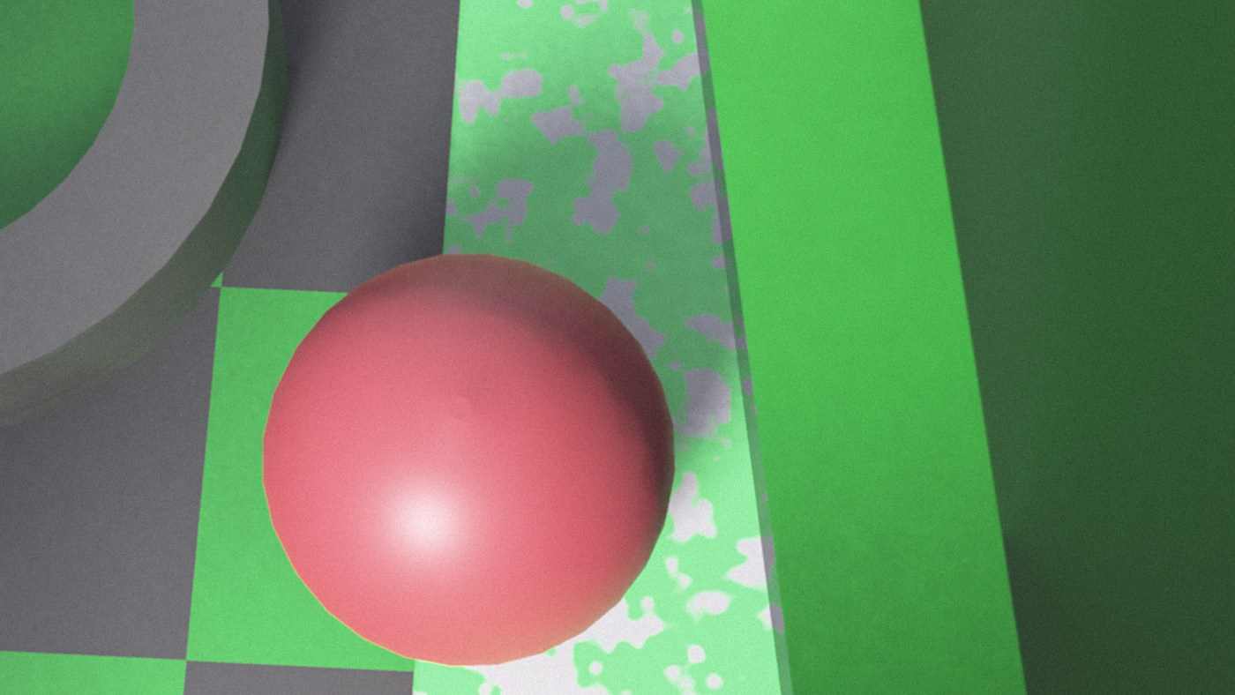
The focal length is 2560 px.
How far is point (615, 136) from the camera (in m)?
0.40
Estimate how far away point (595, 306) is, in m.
0.35
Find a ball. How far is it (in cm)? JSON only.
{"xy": [468, 459], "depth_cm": 32.5}
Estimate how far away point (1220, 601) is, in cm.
78.0
